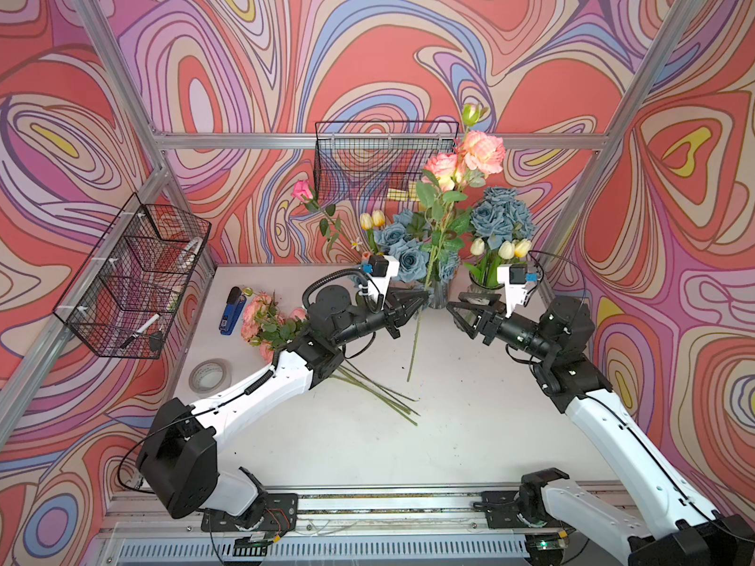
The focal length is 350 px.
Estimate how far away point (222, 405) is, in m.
0.460
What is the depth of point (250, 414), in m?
0.465
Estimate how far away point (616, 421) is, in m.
0.483
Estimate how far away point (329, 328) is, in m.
0.558
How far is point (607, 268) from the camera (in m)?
0.933
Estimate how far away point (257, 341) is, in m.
0.960
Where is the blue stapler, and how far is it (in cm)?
(236, 301), 108.2 cm
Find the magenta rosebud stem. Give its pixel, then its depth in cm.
(302, 189), 83.4 cm
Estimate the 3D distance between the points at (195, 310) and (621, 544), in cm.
116.8
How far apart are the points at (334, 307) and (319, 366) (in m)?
0.102
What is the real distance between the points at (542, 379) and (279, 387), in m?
0.417
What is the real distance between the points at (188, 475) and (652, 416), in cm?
96.3
